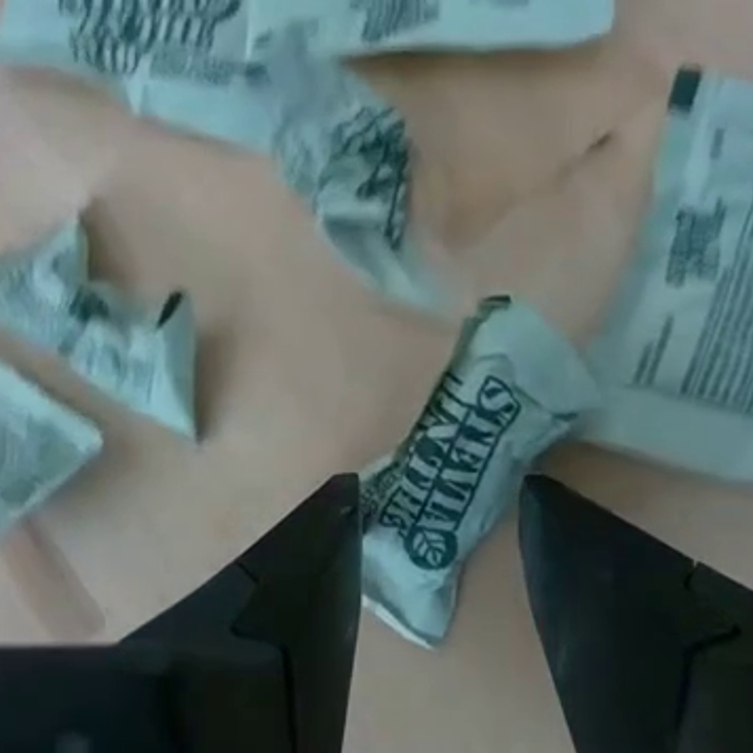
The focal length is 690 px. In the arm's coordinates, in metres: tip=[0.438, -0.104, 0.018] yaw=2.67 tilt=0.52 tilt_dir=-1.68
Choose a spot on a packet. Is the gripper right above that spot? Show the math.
Packet: pixel (709, 346)
Spot straight below the gripper: (444, 505)
Gap right in the picture ≈ 0.041 m
Gap up in the picture ≈ 0.024 m
Picture right, in the arm's axes = (cos(yaw), sin(yaw)) = (cos(2.67), sin(2.67)) = (-0.891, 0.454)
Picture up, in the arm's axes = (-sin(yaw), cos(yaw)) = (-0.454, -0.891)
Move = gap right × picture right + gap up × picture up = 0.041 × (-0.891, 0.454) + 0.024 × (-0.454, -0.891) = (-0.047, -0.003) m
Target = tip + move = (0.438, -0.104) + (-0.047, -0.003) = (0.391, -0.107) m
Length of the move = √((-0.047)² + (-0.003)²) = 0.047 m
Lined up (within 0.02 m)? 0.047 ≥ 0.02, so no
